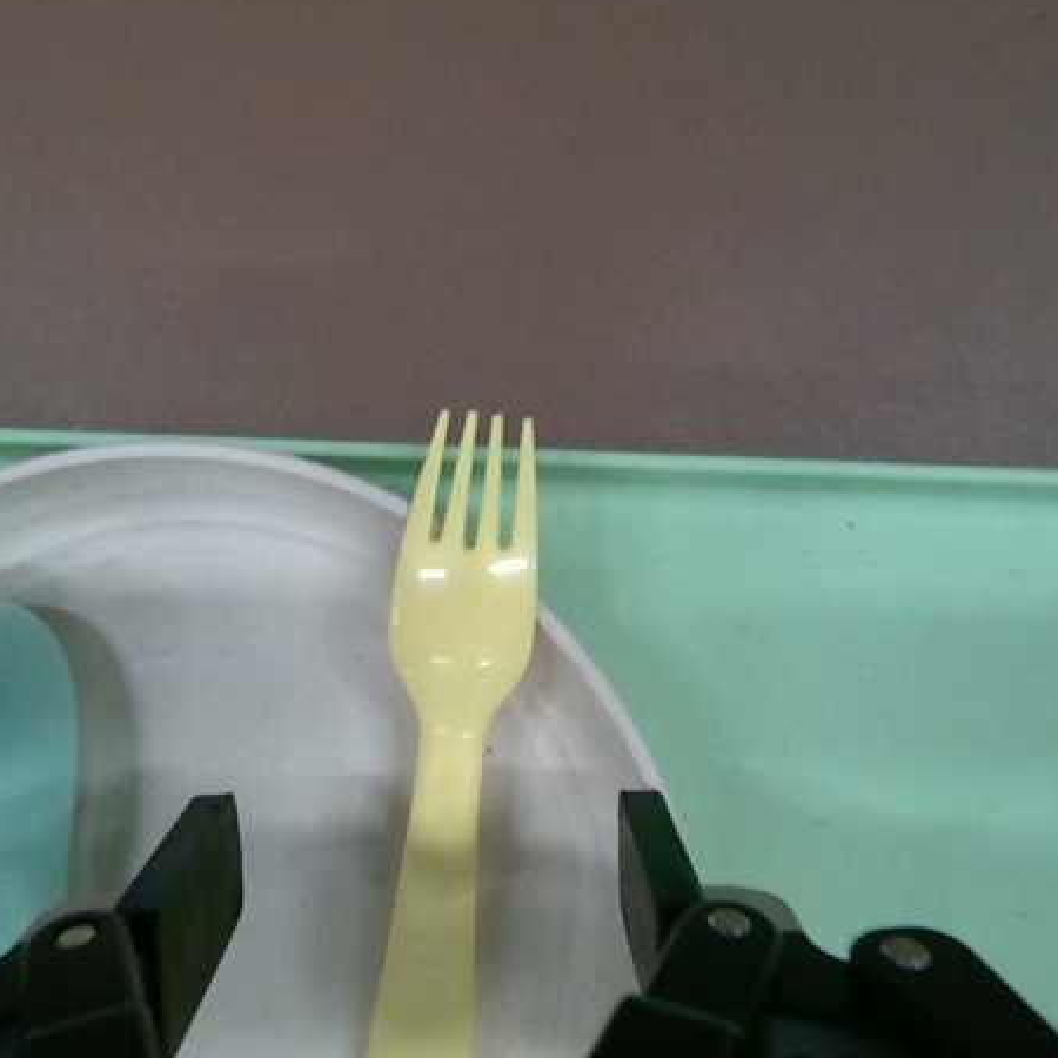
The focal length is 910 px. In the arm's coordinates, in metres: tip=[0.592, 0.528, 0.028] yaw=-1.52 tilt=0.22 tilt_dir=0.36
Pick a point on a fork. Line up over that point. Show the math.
Fork: pixel (464, 704)
Spot straight below the gripper: (431, 821)
Error right in the picture ≈ 0.007 m
Error up in the picture ≈ 0.022 m
Picture right, in the arm's axes = (cos(yaw), sin(yaw)) = (cos(-1.52), sin(-1.52)) = (0.051, -0.999)
Picture up, in the arm's axes = (-sin(yaw), cos(yaw)) = (0.999, 0.051)
Move = error right × picture right + error up × picture up = 0.007 × (0.051, -0.999) + 0.022 × (0.999, 0.051) = (0.022, -0.006) m
New position = tip + move = (0.592, 0.528) + (0.022, -0.006) = (0.614, 0.522) m
Distance to move = √(0.022² + (-0.006)²) = 0.023 m
Lined up before the move (within 0.02 m)? 0.023 ≥ 0.02, so no
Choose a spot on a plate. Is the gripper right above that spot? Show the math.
Plate: pixel (250, 614)
Spot straight below the gripper: (431, 821)
Error right in the picture ≈ -0.040 m
Error up in the picture ≈ 0.038 m
Picture right, in the arm's axes = (cos(yaw), sin(yaw)) = (cos(-1.52), sin(-1.52)) = (0.051, -0.999)
Picture up, in the arm's axes = (-sin(yaw), cos(yaw)) = (0.999, 0.051)
Move = error right × picture right + error up × picture up = -0.040 × (0.051, -0.999) + 0.038 × (0.999, 0.051) = (0.036, 0.042) m
New position = tip + move = (0.592, 0.528) + (0.036, 0.042) = (0.628, 0.570) m
Distance to move = √(0.036² + 0.042²) = 0.055 m
Lined up (within 0.02 m)? 0.055 ≥ 0.02, so no
